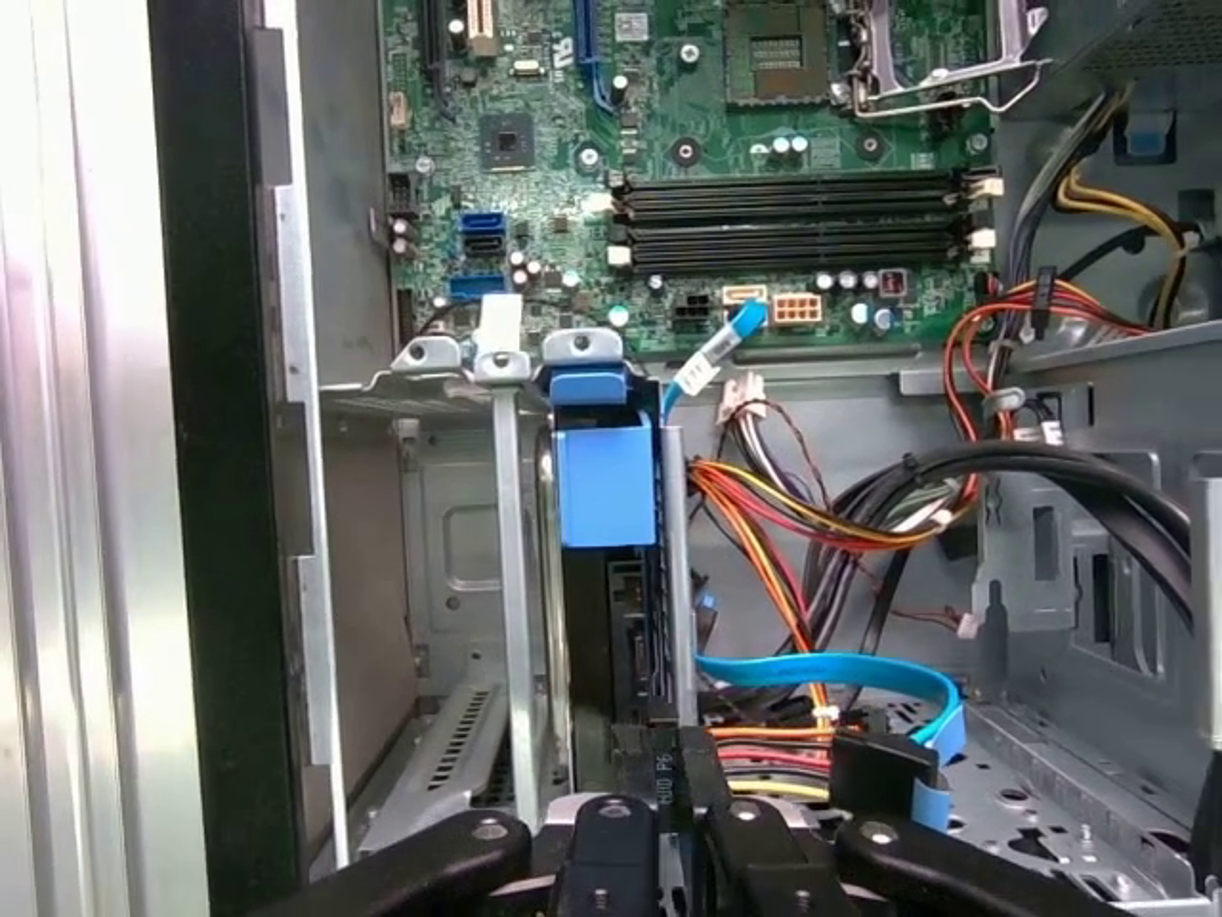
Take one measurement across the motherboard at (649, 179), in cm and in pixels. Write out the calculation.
True size ≈ 23.5 cm
Edge pixels: (388, 179), (995, 179)
Size in pixels = 995 - 388 = 607 px
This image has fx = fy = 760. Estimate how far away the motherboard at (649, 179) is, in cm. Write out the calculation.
Depth = focal length · true size / size in pixels = 760 · 23.5 / 607 = 29.4 cm
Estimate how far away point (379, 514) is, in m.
0.281
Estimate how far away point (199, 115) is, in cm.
14.7
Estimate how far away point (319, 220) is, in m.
0.235
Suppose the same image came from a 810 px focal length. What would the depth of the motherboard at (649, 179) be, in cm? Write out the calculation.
Depth = focal length · true size / size in pixels = 810 · 23.5 / 607 = 31.4 cm
